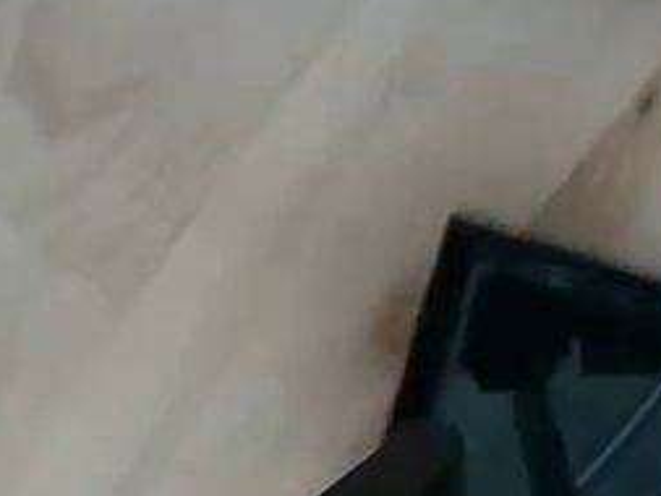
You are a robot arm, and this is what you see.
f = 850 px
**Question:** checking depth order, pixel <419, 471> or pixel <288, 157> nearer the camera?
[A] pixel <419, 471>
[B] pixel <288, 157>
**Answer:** [A] pixel <419, 471>

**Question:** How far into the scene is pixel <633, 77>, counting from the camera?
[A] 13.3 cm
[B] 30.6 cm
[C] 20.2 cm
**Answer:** [A] 13.3 cm

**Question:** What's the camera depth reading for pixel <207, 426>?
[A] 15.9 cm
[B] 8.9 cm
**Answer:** [A] 15.9 cm

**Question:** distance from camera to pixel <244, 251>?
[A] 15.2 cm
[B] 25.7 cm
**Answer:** [A] 15.2 cm

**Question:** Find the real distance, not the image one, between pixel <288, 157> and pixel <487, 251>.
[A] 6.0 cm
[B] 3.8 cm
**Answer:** [B] 3.8 cm

